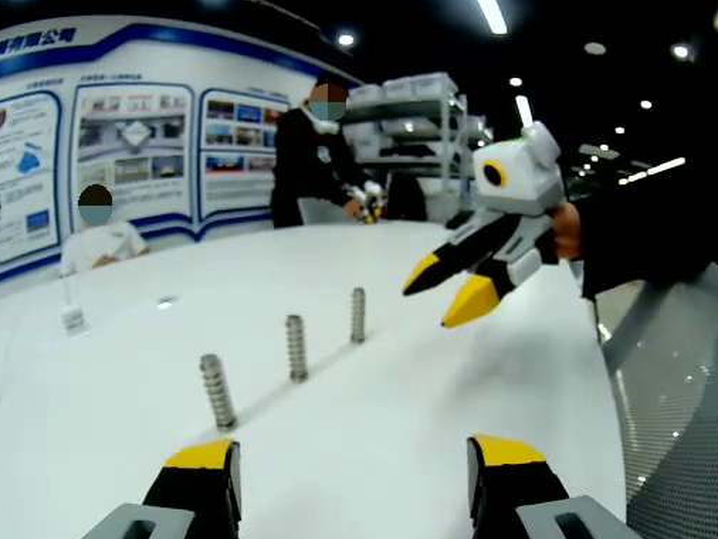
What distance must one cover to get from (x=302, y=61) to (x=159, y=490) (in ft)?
11.081

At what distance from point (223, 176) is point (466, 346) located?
2406 millimetres

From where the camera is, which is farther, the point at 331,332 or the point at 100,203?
the point at 100,203

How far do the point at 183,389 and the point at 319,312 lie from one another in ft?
0.696

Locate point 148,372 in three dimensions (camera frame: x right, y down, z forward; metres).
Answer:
(-0.207, 0.096, 0.229)

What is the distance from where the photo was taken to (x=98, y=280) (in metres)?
0.550

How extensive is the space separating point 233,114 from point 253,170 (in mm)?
552

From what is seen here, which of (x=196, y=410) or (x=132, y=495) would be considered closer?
(x=132, y=495)

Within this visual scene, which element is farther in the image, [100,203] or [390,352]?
[100,203]

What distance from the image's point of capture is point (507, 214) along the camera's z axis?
262mm

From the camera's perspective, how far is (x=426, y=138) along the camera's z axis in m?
3.143

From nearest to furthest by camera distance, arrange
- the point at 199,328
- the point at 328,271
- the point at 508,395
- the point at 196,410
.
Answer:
the point at 196,410 → the point at 508,395 → the point at 199,328 → the point at 328,271

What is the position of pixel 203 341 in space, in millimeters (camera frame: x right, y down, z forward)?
(-177, 78, 302)

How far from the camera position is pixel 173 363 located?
0.250 m

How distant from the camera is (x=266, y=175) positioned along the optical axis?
2.546 metres

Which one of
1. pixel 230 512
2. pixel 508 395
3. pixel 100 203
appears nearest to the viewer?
pixel 230 512

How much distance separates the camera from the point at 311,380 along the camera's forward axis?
0.803ft

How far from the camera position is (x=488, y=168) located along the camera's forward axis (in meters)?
0.240

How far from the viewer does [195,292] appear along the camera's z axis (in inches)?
18.22

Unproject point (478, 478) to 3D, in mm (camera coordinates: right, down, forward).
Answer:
(39, 65, 73)

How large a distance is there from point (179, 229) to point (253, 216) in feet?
2.334

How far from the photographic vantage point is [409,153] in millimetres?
2419

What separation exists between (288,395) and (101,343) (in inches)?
10.70
